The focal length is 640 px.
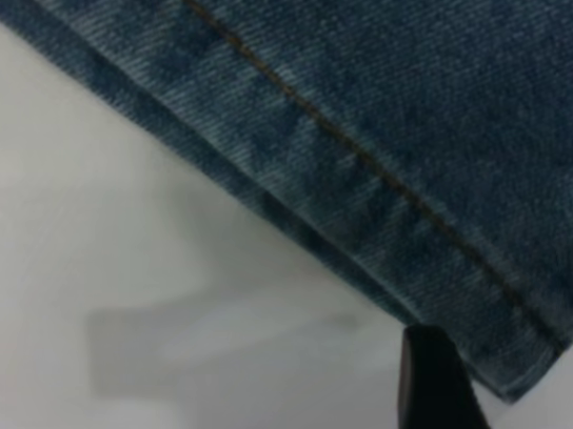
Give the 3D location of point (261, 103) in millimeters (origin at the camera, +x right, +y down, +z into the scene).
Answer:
(-5, -21, 121)

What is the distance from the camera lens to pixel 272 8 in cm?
11.5

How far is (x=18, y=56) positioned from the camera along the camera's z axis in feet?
0.39

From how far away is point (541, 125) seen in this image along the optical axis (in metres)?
0.13

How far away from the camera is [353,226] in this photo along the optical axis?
0.13m

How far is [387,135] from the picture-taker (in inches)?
4.93

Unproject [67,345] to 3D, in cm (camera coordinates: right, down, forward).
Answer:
(-4.7, 2.8, 13.9)

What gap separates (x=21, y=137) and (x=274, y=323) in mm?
63

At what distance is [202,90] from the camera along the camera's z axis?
0.12 metres

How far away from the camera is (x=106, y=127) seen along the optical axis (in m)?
0.12

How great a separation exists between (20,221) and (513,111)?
0.10 metres

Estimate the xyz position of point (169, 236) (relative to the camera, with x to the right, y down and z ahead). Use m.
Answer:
(-0.024, 0.004, 0.132)

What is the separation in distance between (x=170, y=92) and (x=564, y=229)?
8.4cm

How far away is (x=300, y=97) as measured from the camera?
0.12 metres

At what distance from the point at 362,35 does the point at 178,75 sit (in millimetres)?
34

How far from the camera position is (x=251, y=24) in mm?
116

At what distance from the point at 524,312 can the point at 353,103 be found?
0.195 ft

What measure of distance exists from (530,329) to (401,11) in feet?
0.24
